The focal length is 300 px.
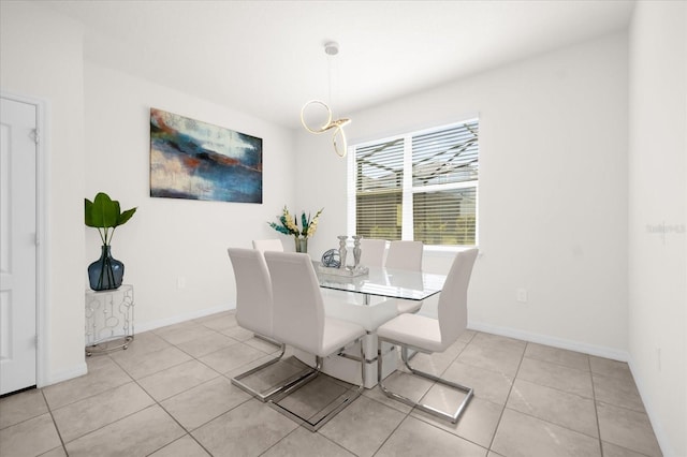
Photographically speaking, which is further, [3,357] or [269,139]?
[269,139]

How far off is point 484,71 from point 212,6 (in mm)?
2667

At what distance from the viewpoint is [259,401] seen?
77.2 inches

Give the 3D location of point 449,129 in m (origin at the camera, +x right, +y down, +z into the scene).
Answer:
(1.26, -1.19, 3.58)

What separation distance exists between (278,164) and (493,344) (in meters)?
3.83

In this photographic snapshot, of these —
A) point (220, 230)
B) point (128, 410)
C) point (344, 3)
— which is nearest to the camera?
point (128, 410)

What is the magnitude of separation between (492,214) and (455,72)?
1.57 m

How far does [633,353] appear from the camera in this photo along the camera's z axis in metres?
2.27

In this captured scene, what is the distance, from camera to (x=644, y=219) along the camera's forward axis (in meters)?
1.95

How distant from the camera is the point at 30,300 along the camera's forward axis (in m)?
2.14

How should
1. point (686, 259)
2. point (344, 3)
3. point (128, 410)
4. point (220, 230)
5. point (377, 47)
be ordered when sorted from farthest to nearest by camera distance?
point (220, 230), point (377, 47), point (344, 3), point (128, 410), point (686, 259)

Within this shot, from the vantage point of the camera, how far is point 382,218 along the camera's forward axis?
165 inches

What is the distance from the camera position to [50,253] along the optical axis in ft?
7.25

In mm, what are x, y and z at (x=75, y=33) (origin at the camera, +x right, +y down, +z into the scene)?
(-2087, -1518, 2336)

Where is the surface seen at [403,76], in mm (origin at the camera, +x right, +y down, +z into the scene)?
(655, -1670, 3297)

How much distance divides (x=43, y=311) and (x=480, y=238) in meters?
3.86

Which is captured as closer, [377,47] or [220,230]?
[377,47]

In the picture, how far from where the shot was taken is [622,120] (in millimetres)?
2516

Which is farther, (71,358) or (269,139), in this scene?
(269,139)

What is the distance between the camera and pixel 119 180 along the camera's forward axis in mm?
3176

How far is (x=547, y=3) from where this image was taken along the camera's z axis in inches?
87.2

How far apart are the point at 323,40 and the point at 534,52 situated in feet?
6.53

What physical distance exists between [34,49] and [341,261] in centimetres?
274
